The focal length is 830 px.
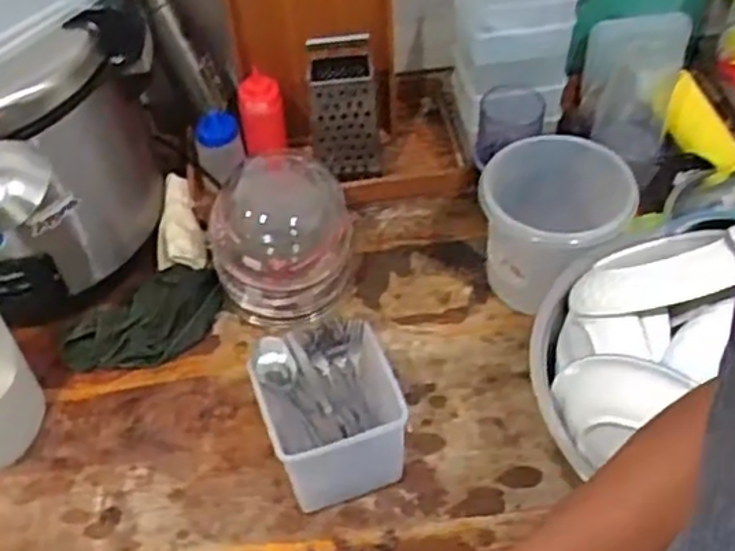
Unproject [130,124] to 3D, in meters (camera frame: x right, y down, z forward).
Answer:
(-0.294, -0.188, 1.020)

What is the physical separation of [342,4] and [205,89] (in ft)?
0.814

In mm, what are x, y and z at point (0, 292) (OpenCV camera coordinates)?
(-443, 21, 985)

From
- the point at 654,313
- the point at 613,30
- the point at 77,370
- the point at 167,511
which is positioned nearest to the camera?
the point at 654,313

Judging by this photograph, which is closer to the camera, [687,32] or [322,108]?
[322,108]

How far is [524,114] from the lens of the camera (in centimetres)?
116.6

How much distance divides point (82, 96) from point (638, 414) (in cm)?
68.9

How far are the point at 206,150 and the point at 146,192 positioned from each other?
0.399ft

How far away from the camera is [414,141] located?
1.262 metres

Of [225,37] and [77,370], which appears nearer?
[77,370]

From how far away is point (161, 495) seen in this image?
0.933 m

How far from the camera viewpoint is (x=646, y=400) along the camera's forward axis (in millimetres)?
759

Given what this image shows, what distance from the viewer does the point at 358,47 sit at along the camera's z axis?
1.070 metres

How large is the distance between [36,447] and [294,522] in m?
0.332

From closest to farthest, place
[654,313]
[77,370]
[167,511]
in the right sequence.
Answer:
[654,313], [167,511], [77,370]

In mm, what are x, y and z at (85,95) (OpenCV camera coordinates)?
(-326, -208, 947)

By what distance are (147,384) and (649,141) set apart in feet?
2.388

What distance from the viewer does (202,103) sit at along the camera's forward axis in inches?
48.70

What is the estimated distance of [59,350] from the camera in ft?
3.364

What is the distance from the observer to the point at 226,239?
98.8cm

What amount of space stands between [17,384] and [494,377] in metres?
0.559

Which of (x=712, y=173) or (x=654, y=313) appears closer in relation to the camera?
(x=654, y=313)

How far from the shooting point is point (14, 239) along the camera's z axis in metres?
0.951
